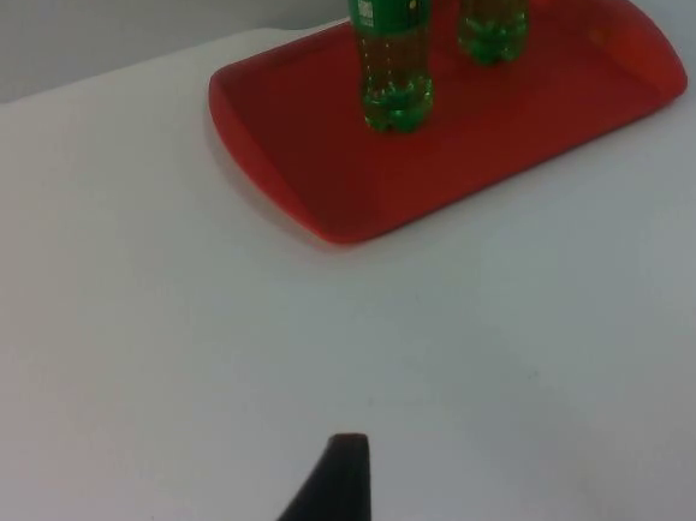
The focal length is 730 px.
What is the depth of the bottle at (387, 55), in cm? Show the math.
Physical span ≈ 5.3 cm
Edge pixels: (359, 56), (427, 54)
Span in pixels = √((427 - 359)² + (56 - 54)²) = 68 px
Distance = focal length · physical span / span in pixels = 730 · 5.3 / 68 = 56.9 cm
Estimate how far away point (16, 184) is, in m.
0.61
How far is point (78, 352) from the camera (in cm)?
49.4
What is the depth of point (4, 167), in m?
0.62
